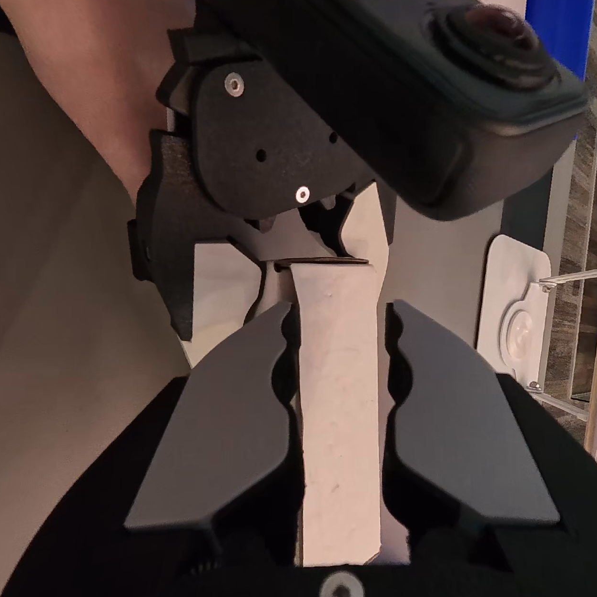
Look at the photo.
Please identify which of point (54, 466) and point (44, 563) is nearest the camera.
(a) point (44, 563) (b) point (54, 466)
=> (a)
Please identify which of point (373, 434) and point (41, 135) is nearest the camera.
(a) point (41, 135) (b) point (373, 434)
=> (b)
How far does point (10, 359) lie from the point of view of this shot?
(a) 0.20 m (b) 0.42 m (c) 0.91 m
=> (a)
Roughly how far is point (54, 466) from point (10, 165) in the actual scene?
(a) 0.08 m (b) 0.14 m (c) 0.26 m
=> (b)
